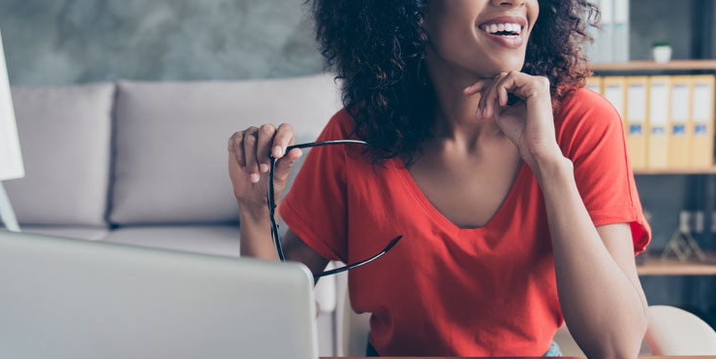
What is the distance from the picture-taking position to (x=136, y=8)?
2.82 metres

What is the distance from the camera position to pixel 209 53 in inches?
112

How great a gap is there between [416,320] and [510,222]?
0.21 metres

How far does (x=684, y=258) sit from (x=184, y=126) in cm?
199

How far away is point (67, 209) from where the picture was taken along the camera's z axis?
8.25 ft

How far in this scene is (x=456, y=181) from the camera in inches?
41.1

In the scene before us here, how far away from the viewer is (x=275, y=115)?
2.44 meters

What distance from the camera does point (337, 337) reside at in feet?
6.75

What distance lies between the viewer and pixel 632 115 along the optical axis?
230cm

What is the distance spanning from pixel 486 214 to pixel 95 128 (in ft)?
6.61

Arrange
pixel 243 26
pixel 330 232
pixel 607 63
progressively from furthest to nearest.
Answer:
pixel 243 26 → pixel 607 63 → pixel 330 232

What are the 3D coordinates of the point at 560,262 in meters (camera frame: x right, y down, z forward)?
(0.26, 0.11, 0.85)

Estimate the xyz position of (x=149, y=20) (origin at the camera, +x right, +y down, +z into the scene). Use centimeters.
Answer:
(-90, -69, 283)

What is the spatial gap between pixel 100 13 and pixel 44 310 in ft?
8.64

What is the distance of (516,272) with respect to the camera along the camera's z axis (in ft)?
3.20

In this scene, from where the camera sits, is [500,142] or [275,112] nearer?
[500,142]

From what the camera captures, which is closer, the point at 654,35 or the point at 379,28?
the point at 379,28

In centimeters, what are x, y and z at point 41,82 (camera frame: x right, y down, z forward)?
(-140, -43, 291)

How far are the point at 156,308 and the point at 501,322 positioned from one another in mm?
654

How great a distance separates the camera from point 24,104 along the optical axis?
103 inches

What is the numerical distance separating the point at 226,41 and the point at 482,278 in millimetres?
2126

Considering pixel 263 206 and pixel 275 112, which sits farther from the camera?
pixel 275 112

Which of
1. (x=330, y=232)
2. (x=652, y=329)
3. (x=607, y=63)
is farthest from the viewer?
(x=607, y=63)
